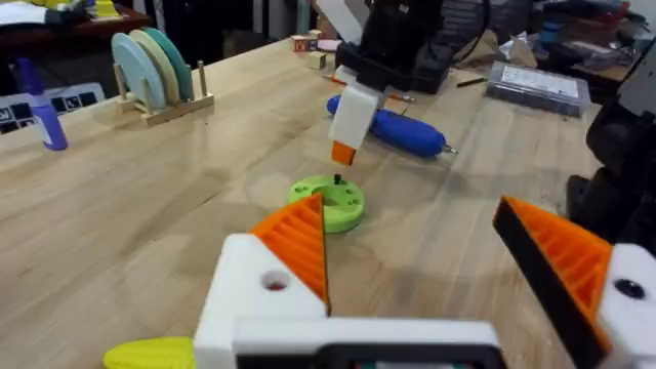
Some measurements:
the holder at (156, 115) z distance from camera (metres): 0.566
nearer of point (264, 203) and point (197, 263): point (197, 263)
the holder at (156, 115) → point (637, 94) length (metres): 0.592
the blue marker at (37, 97) observed depth (metres): 0.457
shallower of point (508, 285) and point (552, 204): point (508, 285)
